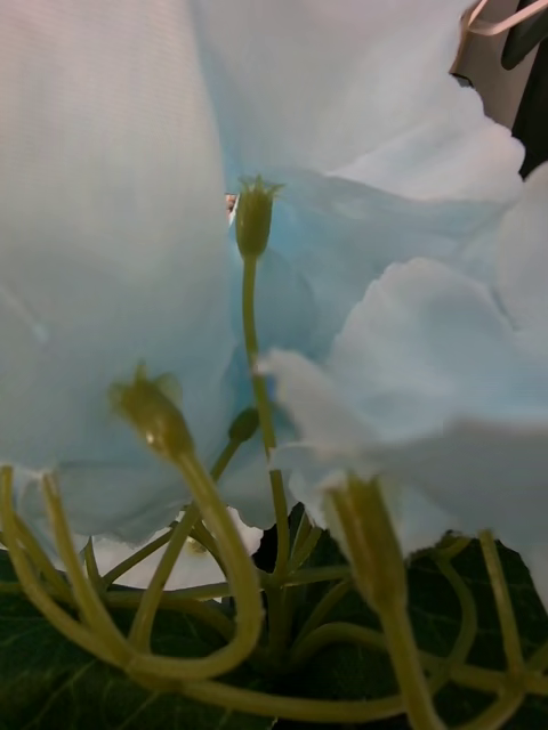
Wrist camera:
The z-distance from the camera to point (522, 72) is 245.8 centimeters.
